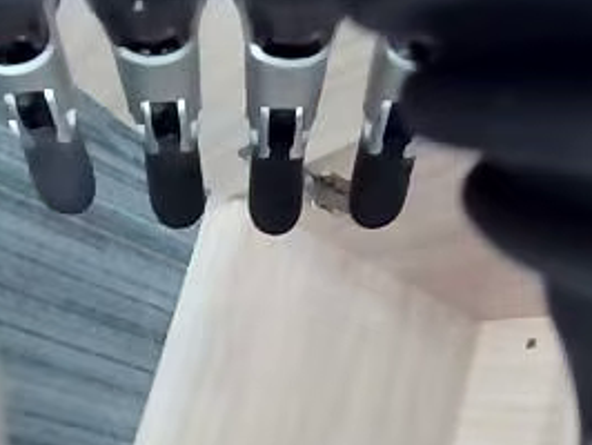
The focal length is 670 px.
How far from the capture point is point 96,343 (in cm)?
60.6

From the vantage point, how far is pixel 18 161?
23.70 inches

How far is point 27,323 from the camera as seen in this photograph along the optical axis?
0.576 metres

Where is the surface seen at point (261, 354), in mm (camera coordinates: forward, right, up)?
(628, -32, -125)

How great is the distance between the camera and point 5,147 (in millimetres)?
598

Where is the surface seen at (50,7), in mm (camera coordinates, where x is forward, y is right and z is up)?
(105, -37, 31)

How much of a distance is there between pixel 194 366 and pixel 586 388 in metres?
0.569

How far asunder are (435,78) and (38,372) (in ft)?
1.907

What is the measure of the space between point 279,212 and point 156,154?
3.3cm

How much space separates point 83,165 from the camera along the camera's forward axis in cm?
15.2

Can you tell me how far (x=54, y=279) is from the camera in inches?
23.49

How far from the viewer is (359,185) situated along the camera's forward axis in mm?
137

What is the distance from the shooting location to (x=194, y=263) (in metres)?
0.664

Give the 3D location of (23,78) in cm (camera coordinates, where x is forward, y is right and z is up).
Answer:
(12.4, -4.8, 2.5)

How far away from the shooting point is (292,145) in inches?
6.03
